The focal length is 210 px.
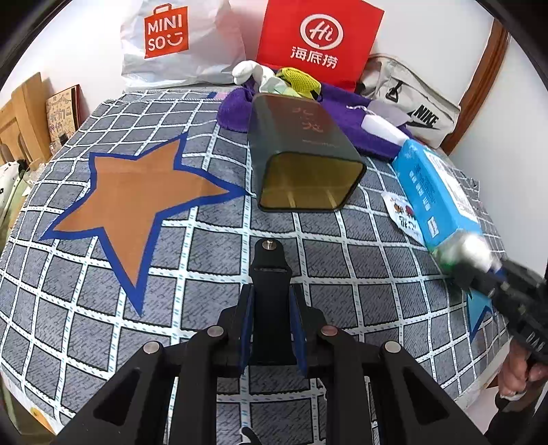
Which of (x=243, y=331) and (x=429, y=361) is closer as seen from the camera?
(x=243, y=331)

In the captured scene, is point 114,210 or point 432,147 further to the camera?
point 432,147

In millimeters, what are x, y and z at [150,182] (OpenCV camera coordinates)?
(-109, -50, 164)

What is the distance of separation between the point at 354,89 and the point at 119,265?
524 mm

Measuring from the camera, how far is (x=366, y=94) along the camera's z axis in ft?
1.277

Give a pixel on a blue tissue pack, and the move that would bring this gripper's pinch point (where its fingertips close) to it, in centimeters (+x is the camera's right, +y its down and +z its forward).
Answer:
(435, 192), offset (19.2, -8.8, 5.5)

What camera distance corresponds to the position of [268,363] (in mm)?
106

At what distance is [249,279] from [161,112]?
274 mm

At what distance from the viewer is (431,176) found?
192mm

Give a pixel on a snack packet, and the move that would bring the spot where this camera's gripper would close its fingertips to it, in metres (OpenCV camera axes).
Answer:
(401, 212), offset (0.147, -0.063, 0.073)

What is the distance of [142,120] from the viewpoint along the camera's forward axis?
222mm

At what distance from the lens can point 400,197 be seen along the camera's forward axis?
0.230 metres

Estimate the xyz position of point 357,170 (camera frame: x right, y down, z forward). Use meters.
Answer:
(0.067, -0.052, 0.148)

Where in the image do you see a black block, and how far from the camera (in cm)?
[271, 274], 12.9 cm

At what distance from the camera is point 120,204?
14.7 cm

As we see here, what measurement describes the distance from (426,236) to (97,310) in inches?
12.75

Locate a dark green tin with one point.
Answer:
(301,151)

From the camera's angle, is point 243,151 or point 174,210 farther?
point 243,151

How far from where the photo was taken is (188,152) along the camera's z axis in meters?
0.190

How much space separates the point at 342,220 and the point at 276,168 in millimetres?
86

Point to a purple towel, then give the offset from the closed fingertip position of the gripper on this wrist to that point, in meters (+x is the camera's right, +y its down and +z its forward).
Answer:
(236, 113), offset (-0.040, -0.181, 0.084)

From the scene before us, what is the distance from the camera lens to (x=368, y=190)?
0.726 feet
